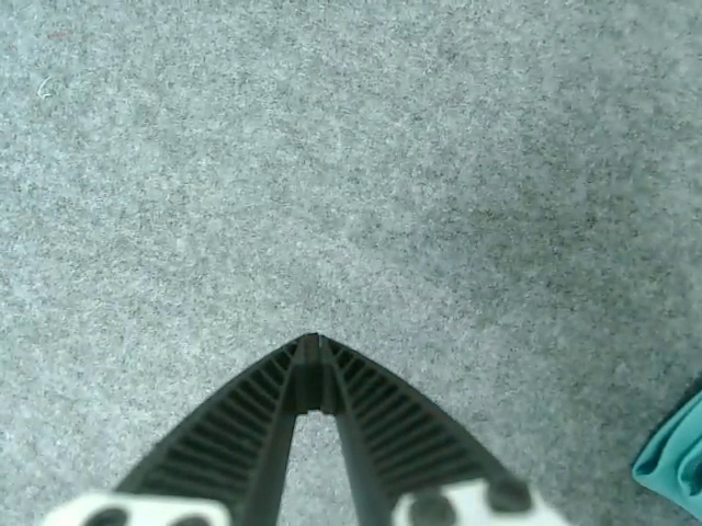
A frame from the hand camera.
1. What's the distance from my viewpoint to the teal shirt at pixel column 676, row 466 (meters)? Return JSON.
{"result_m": 0.254}
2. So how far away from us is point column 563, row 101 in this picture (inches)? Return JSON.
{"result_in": 10.0}
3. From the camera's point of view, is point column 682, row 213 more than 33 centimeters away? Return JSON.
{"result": false}
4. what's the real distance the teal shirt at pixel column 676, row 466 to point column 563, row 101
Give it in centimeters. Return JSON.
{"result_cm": 19.6}
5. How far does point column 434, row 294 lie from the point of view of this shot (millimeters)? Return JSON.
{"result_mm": 257}
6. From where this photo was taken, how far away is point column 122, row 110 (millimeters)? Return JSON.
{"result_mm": 262}
